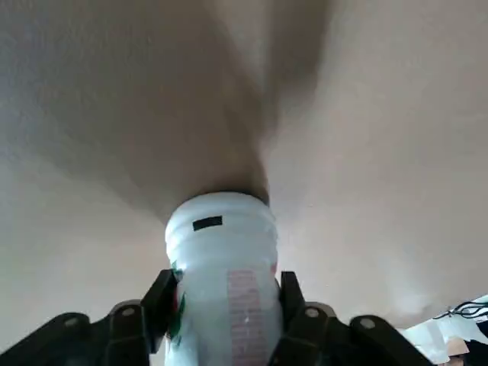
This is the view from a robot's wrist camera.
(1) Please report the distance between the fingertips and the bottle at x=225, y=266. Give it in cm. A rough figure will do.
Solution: 3 centimetres.
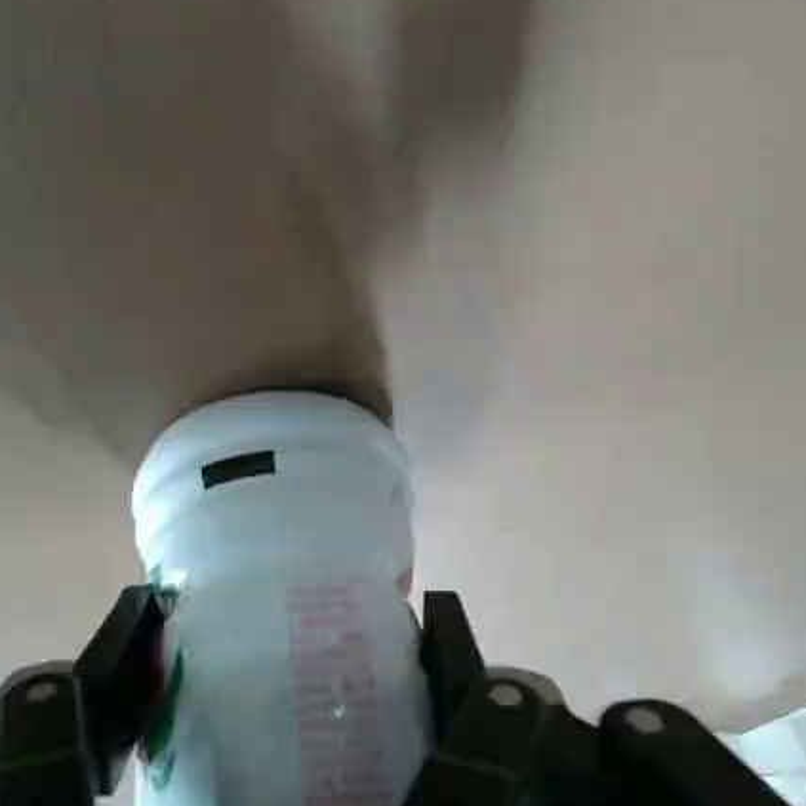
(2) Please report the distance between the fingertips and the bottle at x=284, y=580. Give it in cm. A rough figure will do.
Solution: 3 centimetres.
